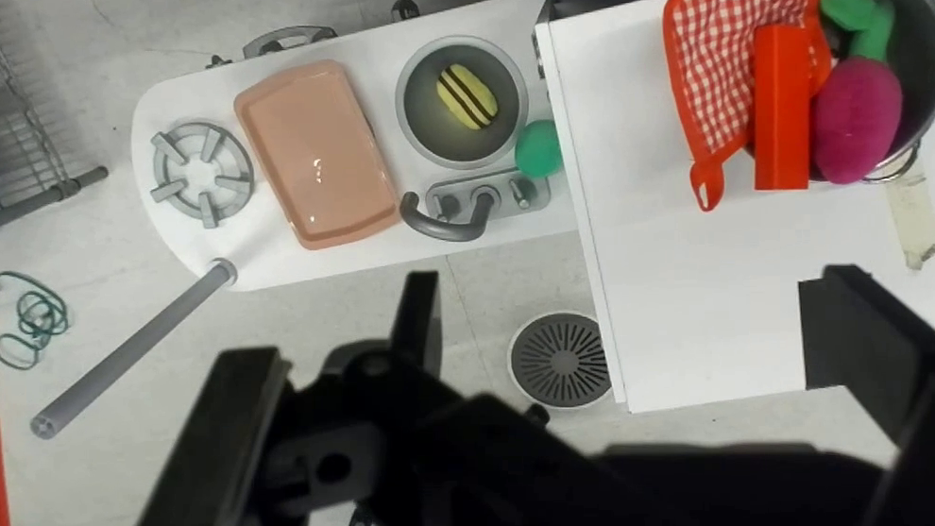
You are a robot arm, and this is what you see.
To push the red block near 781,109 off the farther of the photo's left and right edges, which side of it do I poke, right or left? right
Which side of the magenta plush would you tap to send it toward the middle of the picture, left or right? right
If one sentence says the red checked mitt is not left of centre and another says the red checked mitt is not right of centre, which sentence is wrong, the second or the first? the second
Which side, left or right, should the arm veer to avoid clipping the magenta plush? left
